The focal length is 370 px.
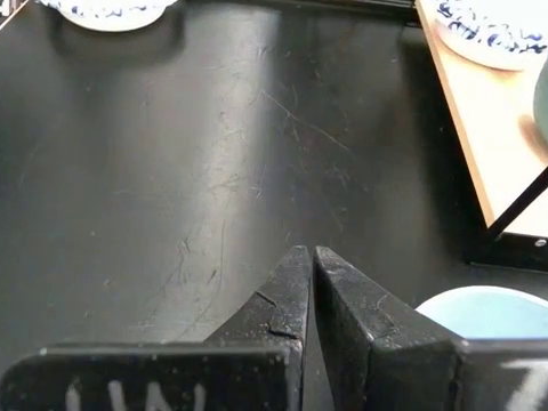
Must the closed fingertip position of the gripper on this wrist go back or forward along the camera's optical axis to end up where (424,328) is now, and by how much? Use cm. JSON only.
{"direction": "back", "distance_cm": 4.6}

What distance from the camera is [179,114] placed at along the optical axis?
38.2 centimetres

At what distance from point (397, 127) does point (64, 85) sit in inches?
14.16

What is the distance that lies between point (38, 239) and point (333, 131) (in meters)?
0.280

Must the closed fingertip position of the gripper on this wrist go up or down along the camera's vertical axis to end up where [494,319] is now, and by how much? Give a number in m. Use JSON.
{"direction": "down", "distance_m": 0.047}

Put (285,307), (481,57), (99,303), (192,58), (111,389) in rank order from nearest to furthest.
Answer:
(111,389)
(285,307)
(99,303)
(481,57)
(192,58)

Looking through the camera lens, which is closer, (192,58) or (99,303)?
(99,303)

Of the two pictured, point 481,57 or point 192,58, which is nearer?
point 481,57

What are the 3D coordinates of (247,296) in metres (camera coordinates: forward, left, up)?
(0.270, 0.019, -0.066)

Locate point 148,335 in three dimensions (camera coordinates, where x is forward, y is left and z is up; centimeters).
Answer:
(24.5, 8.2, -8.5)

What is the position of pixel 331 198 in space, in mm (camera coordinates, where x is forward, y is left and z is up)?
(328, -51, 7)

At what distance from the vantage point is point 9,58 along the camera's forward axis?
0.422 m

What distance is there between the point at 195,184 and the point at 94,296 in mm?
120

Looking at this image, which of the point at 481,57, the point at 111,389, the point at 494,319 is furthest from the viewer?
the point at 481,57

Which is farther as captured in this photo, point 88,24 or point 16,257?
point 88,24

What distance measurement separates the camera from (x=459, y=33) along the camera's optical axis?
392mm

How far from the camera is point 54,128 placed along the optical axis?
0.356 metres

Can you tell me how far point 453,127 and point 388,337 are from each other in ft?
1.331

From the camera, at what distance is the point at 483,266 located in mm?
298

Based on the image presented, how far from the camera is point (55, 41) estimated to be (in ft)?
1.477

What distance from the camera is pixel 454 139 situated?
0.392 m

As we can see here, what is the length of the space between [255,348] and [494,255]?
309 mm

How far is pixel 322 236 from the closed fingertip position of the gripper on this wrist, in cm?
19.5

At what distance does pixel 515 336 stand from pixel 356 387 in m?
0.195

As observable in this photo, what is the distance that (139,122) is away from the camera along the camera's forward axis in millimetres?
370

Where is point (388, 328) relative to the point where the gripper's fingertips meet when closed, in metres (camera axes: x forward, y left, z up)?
(-0.047, -0.006, -0.002)

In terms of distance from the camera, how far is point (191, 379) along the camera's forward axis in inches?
1.35
